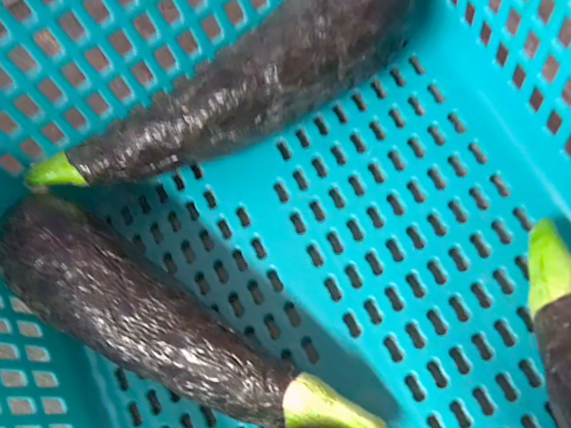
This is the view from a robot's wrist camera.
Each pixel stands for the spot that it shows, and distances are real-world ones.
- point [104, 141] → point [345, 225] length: 10 centimeters
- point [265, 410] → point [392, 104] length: 13 centimeters
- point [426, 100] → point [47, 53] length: 14 centimeters
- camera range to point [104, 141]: 24 centimeters
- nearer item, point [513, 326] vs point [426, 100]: point [513, 326]
